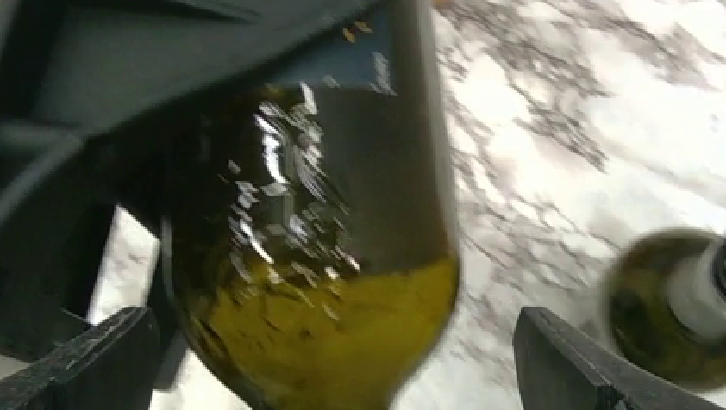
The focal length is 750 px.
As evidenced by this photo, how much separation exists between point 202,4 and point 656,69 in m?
0.452

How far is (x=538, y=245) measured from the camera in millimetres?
522

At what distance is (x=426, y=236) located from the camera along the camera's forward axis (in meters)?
0.172

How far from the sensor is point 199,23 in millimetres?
165

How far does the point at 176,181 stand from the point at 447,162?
0.067 metres

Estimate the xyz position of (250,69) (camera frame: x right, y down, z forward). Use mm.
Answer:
(-24, -29, 160)

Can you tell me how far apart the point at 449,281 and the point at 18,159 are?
0.318 ft

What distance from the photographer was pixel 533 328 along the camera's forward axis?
133mm

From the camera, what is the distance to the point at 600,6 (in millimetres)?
558

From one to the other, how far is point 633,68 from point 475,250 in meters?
0.176

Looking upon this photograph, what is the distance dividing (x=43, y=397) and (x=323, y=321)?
72mm

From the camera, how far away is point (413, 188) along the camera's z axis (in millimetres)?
171

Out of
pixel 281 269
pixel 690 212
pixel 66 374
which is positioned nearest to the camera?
pixel 66 374

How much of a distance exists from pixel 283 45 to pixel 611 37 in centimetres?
44.6

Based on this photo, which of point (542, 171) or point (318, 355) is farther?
point (542, 171)

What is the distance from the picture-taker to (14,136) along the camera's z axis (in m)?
0.149

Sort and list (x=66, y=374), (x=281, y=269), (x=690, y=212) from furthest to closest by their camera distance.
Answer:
(x=690, y=212), (x=281, y=269), (x=66, y=374)

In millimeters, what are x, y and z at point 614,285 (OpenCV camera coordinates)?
(110, 35, 325)

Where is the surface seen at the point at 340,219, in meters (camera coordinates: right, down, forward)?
(-0.005, 0.003, 0.162)

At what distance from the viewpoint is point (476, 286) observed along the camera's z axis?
522mm

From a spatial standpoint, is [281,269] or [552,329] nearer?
[552,329]

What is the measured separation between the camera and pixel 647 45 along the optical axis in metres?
0.545

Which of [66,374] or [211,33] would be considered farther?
[211,33]
